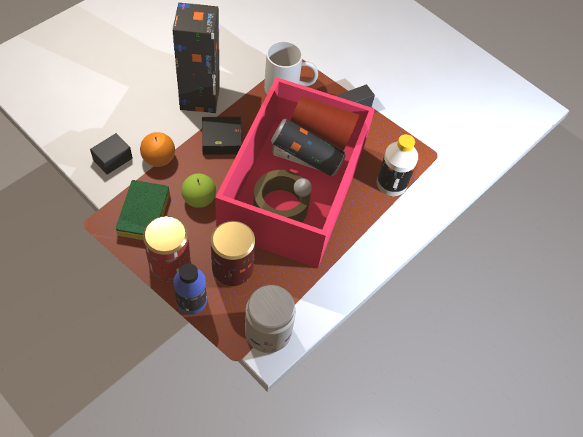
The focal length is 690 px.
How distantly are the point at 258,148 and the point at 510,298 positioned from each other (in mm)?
1208

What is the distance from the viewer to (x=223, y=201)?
1.183 meters

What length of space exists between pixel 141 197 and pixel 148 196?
0.012 m

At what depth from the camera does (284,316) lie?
3.573 feet

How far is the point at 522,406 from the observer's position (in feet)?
6.644

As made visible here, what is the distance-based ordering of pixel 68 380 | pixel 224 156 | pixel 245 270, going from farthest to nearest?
1. pixel 68 380
2. pixel 224 156
3. pixel 245 270

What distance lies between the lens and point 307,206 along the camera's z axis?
50.14 inches

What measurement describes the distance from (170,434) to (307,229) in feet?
3.308

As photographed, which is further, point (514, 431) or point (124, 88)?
point (514, 431)

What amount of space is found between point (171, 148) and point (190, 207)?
120 millimetres

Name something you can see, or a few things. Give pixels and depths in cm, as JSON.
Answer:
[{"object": "ball", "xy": [302, 187], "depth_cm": 125.3}, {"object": "can", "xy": [166, 247], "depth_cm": 113.6}, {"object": "box", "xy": [197, 56], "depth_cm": 129.3}, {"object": "bottle", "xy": [190, 289], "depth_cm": 112.4}]

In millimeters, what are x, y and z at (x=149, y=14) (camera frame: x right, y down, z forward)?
(-322, -462, 1565)

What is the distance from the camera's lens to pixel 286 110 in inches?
54.74

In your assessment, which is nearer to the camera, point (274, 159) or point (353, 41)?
point (274, 159)

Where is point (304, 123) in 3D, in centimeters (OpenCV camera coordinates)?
(2.3, -17.5, 126.9)

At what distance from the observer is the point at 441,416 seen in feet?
6.532

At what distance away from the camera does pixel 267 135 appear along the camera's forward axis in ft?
4.583

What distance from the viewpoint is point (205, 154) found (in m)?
1.373
